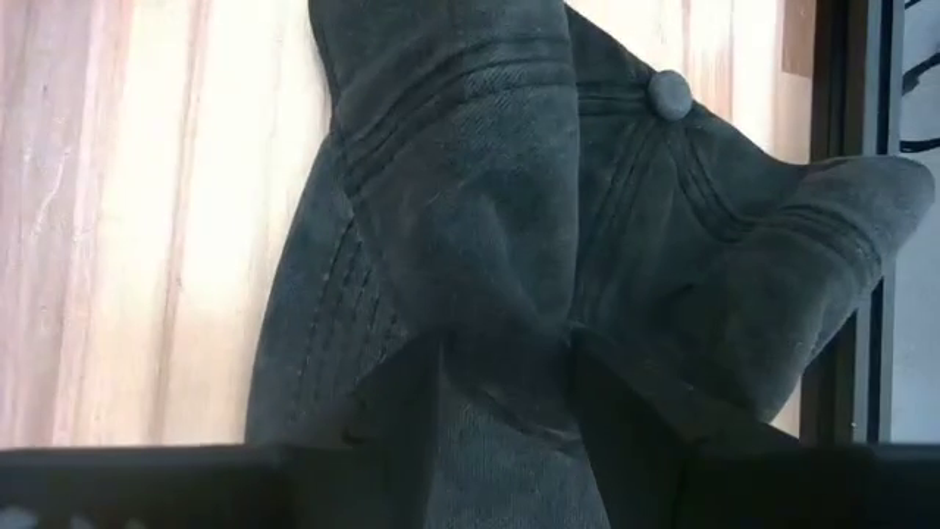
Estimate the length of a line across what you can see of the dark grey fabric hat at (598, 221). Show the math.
Physical span: about 20.2 cm
Opposite edges: (294, 221), (918, 221)
Apparent span = 918 - 294 = 624 px
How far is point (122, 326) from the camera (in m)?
0.135
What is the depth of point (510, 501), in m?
0.136
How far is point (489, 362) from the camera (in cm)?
11.2
